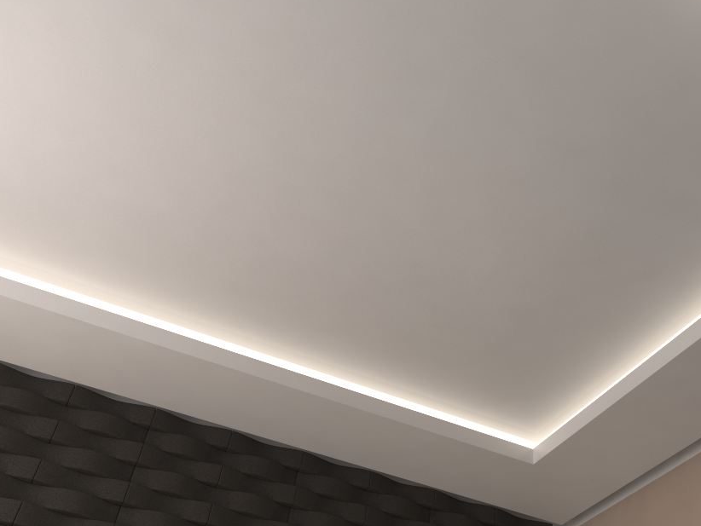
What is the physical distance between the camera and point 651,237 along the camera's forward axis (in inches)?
113

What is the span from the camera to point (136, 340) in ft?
11.6

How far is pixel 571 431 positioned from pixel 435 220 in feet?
4.88

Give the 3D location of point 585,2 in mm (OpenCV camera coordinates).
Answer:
(713, -791, 2199)

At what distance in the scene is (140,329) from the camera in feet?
11.7

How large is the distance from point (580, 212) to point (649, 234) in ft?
1.00

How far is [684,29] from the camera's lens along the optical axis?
7.25ft

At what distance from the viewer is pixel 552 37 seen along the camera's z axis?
7.56 ft

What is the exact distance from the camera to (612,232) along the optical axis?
2.89 metres

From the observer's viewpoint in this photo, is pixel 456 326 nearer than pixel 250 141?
No

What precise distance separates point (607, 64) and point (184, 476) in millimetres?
2771

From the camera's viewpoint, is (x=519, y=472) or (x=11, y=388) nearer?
(x=11, y=388)

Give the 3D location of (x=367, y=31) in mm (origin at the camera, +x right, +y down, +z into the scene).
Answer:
(57, -742, 2387)

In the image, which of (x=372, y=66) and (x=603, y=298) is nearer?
(x=372, y=66)

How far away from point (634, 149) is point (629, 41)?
17.5 inches

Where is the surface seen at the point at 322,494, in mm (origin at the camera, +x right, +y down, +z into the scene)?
(-142, 1220, 4041)

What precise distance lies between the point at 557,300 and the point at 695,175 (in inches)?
33.8

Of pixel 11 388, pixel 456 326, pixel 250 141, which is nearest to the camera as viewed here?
pixel 250 141

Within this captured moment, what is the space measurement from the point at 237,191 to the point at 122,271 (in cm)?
80

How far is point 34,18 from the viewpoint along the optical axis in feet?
8.34

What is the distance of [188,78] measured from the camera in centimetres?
263

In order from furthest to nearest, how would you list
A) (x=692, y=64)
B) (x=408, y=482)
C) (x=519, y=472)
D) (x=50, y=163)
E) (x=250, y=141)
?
1. (x=408, y=482)
2. (x=519, y=472)
3. (x=50, y=163)
4. (x=250, y=141)
5. (x=692, y=64)

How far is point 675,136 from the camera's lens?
251 cm
